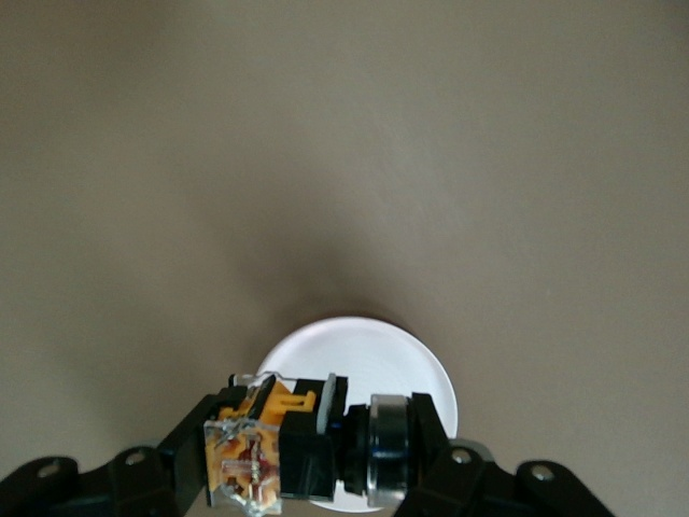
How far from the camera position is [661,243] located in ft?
1.173

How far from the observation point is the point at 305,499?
0.122 metres

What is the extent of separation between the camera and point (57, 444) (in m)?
0.396

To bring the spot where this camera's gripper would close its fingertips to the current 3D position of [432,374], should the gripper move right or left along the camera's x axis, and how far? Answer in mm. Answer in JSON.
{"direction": "right", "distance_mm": 86}

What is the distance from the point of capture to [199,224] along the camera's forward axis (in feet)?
1.221

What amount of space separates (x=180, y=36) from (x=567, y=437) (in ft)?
1.633

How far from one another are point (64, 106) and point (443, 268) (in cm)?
36.5

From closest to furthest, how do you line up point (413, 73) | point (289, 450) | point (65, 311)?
point (289, 450), point (413, 73), point (65, 311)

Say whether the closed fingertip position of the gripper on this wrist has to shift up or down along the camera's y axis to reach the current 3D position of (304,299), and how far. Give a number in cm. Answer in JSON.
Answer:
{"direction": "up", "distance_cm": 2.4}

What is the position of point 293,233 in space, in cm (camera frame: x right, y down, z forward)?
(-4.8, -2.4, 37.0)

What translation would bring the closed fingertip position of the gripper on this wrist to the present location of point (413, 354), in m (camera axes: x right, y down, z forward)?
(0.070, 0.024, 0.206)

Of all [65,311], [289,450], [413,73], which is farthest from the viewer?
[65,311]

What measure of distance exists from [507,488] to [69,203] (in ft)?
1.354

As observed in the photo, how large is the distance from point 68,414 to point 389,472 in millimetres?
399

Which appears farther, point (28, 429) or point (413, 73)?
point (28, 429)

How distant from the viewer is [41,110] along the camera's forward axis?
0.367 metres

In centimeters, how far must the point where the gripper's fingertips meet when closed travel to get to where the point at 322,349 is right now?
21.3

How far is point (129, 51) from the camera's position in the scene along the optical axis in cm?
35.9

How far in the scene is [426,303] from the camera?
37.1 cm

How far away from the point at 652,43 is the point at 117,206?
477 mm

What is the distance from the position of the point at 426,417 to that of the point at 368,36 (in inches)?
12.73

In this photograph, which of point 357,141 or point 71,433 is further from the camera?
point 71,433

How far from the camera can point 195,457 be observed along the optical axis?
4.89 inches

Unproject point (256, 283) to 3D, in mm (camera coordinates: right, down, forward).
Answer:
(-81, 21, 375)

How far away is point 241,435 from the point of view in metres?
0.120

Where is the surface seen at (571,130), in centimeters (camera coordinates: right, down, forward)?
(19.0, -11.0, 35.1)
